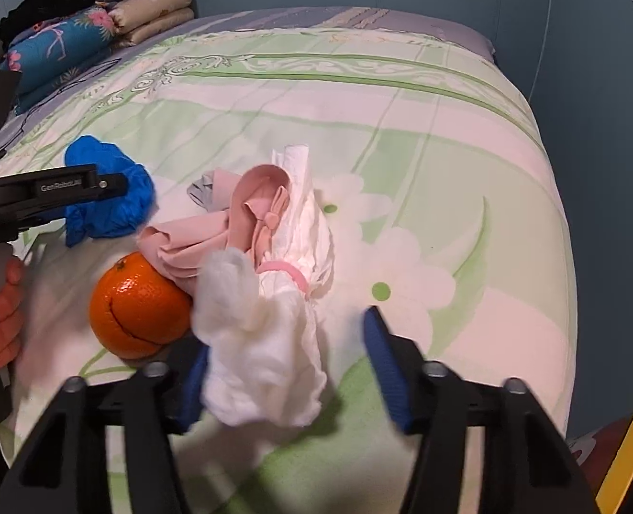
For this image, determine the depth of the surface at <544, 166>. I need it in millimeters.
210
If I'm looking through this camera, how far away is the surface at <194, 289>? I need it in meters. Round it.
0.12
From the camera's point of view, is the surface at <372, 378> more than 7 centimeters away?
Yep.
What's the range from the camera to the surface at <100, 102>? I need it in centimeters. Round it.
39
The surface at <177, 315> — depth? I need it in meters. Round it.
0.12
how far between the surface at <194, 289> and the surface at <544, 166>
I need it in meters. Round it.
0.31
